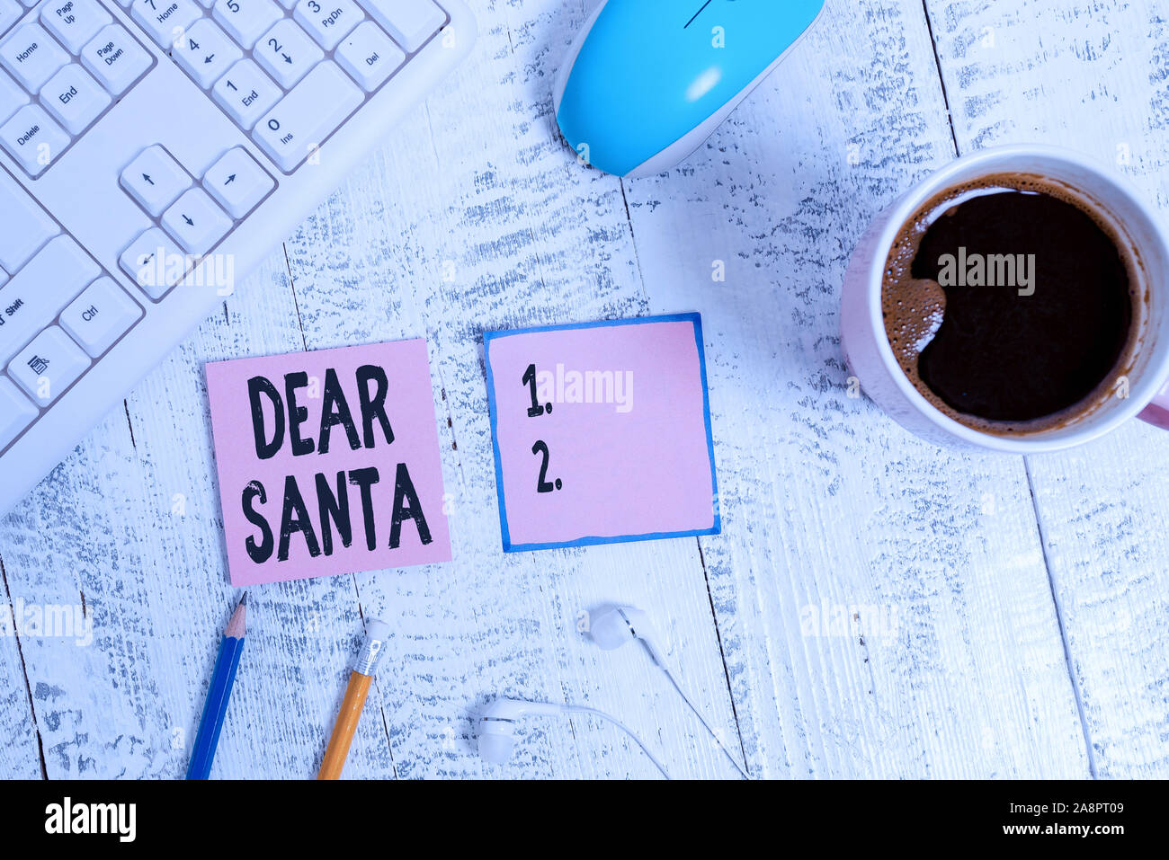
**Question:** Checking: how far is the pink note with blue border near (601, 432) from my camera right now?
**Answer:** 37.4 centimeters

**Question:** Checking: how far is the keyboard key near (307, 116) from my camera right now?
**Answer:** 30.6 centimeters

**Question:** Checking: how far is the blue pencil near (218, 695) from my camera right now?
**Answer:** 36.8 centimeters

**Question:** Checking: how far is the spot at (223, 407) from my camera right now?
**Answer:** 37.1 centimeters

